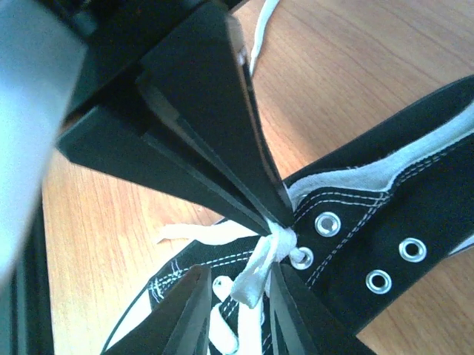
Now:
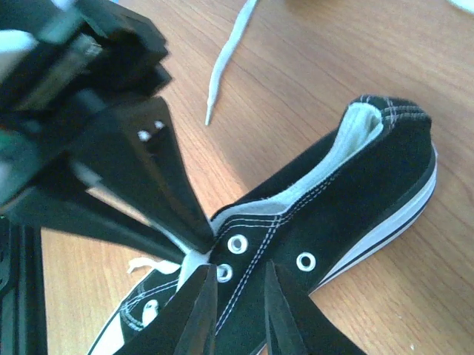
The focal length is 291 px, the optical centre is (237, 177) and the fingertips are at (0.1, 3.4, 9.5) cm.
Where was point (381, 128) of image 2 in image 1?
out of view
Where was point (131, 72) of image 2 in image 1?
out of view
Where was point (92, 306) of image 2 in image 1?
[105, 279]
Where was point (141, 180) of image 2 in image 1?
[231, 128]
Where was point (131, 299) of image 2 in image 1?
[163, 277]
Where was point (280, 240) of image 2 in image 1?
[375, 221]
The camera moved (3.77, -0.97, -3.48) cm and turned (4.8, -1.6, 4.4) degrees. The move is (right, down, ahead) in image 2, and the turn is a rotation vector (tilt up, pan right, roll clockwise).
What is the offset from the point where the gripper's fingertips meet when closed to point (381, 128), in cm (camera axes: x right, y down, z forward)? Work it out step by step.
Match in image 1: out of view, so can't triangulate
Estimated depth ≈ 12.8 cm
Right of the camera = (x − centre x) × depth ÷ focal length = (381 − 237) × 12.8 ÷ 291 = 6.3 cm
Down from the camera = (y − centre y) × depth ÷ focal length = (128 − 177) × 12.8 ÷ 291 = -2.2 cm
Offset = (right, down, depth) − fingertips = (6.3, -2.2, 12.8) − (0.1, 3.4, 9.5) = (6.2, -5.6, 3.3) cm
Between the fingers? no
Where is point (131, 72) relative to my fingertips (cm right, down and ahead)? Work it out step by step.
Match in image 1: out of view, so can't triangulate
Estimated depth ≈ 11.4 cm
Right of the camera = (x − centre x) × depth ÷ focal length = (131 − 237) × 11.4 ÷ 291 = -4.2 cm
Down from the camera = (y − centre y) × depth ÷ focal length = (72 − 177) × 11.4 ÷ 291 = -4.1 cm
Offset = (right, down, depth) − fingertips = (-4.2, -4.1, 11.4) − (0.1, 3.4, 9.5) = (-4.3, -7.5, 1.9) cm
Between the fingers? no
